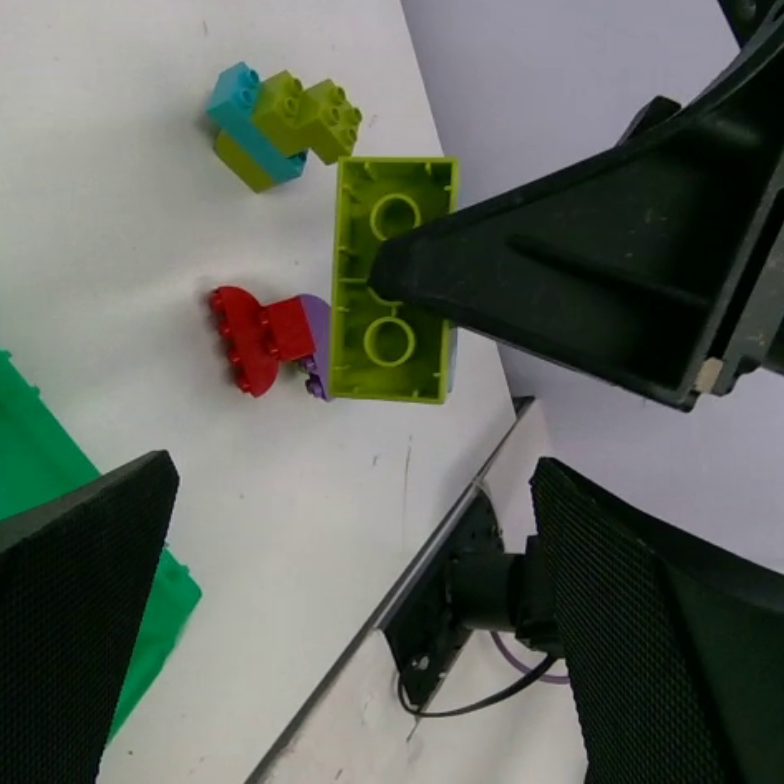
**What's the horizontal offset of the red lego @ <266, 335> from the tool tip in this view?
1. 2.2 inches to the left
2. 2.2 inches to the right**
1

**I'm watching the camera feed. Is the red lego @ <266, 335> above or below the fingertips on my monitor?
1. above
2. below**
1

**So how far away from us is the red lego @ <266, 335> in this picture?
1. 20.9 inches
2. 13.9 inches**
2

